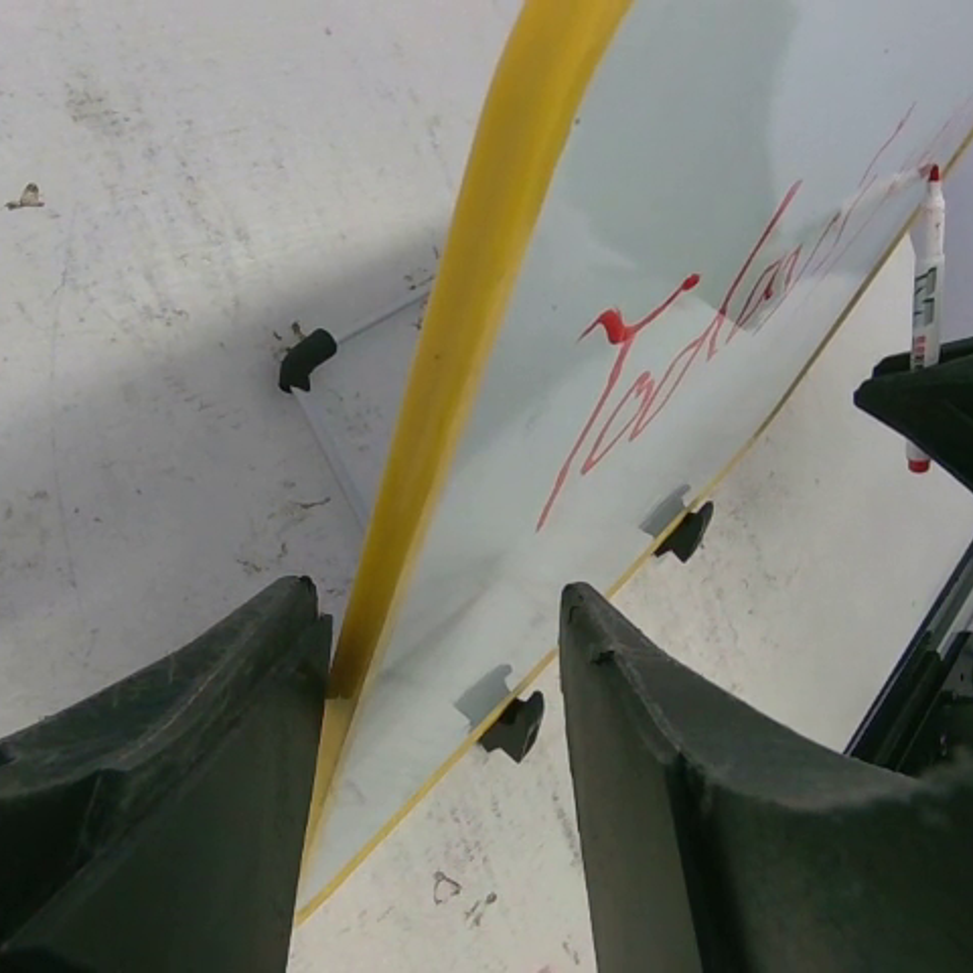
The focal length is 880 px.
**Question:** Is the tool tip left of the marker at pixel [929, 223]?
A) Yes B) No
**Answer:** A

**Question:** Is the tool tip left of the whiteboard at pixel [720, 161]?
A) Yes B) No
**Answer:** A

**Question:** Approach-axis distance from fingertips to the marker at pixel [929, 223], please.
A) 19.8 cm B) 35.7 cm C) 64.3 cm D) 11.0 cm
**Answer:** A

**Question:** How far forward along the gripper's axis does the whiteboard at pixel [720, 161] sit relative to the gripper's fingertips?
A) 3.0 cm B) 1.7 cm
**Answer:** A

